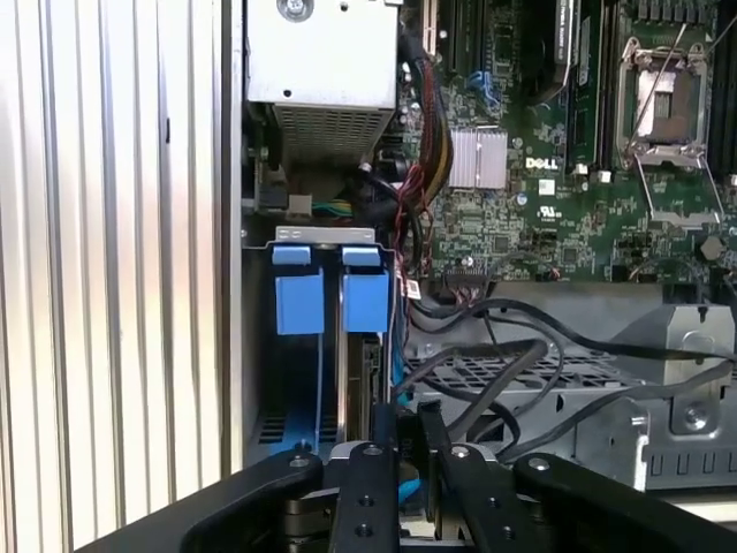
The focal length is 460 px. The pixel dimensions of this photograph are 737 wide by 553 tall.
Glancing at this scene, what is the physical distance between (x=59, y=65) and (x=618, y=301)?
47.1cm

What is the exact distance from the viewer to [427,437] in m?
0.125

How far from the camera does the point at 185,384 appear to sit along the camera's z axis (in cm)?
35.0

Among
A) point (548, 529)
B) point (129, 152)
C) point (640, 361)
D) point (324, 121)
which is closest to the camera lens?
point (548, 529)

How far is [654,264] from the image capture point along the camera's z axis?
37.3 cm

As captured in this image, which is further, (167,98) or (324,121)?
(167,98)

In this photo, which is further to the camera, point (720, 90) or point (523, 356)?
point (720, 90)

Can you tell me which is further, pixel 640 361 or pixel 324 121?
pixel 640 361

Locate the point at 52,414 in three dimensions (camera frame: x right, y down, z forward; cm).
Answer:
(-23.6, 9.8, 33.7)

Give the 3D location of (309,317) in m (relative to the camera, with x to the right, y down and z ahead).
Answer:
(-0.026, 0.015, 0.204)

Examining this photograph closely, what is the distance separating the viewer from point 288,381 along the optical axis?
1.085ft

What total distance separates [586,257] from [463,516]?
1.083 ft

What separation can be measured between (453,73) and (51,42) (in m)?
0.290

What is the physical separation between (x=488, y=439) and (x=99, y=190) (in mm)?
321

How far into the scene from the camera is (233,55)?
0.179 metres

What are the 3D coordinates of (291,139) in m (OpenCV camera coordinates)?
(-0.041, -0.077, 0.247)

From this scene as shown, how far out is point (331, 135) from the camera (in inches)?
9.38

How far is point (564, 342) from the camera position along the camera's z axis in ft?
1.217

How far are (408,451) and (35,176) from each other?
0.337 meters

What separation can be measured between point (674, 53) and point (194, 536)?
0.452 meters

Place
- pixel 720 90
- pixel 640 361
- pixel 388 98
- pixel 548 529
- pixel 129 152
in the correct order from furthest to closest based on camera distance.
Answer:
1. pixel 720 90
2. pixel 129 152
3. pixel 640 361
4. pixel 388 98
5. pixel 548 529

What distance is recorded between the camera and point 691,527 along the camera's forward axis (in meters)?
0.079

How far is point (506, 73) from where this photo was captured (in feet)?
1.130
